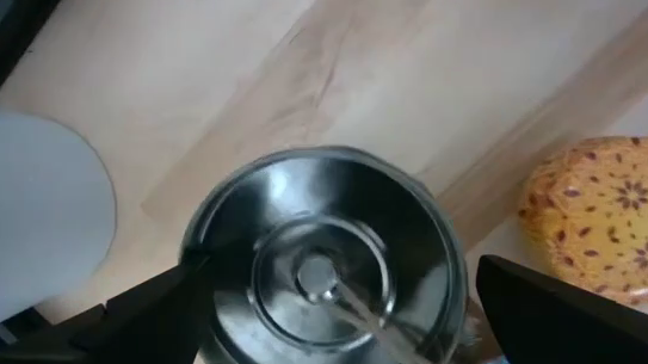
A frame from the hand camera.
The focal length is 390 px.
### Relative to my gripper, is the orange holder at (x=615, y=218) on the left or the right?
Looks like right.

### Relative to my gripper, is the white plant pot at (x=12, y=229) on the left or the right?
Looks like left.

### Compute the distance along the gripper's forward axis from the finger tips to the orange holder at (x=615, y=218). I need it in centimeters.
2.8 centimeters along the approach axis.

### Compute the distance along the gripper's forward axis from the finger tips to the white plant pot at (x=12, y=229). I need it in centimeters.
2.6 centimeters from the fingertips.

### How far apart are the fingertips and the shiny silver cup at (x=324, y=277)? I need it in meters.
Roughly 0.014 meters.

